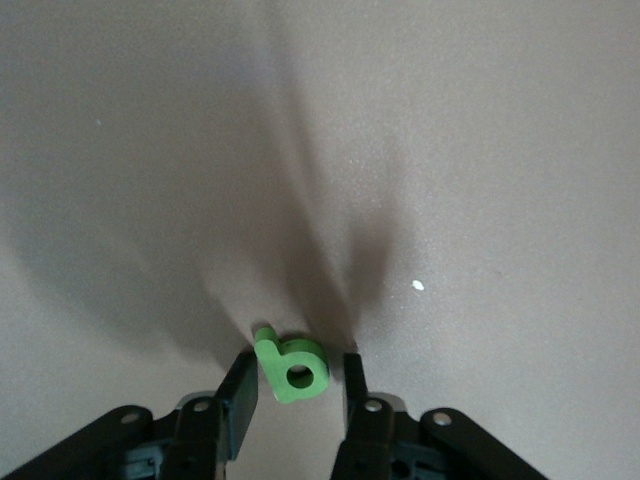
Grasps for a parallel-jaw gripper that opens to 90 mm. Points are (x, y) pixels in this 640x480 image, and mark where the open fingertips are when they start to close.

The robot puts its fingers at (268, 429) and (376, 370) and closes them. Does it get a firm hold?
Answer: No

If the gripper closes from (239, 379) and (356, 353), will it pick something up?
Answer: Yes

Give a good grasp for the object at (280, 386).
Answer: [[238, 373], [352, 345]]

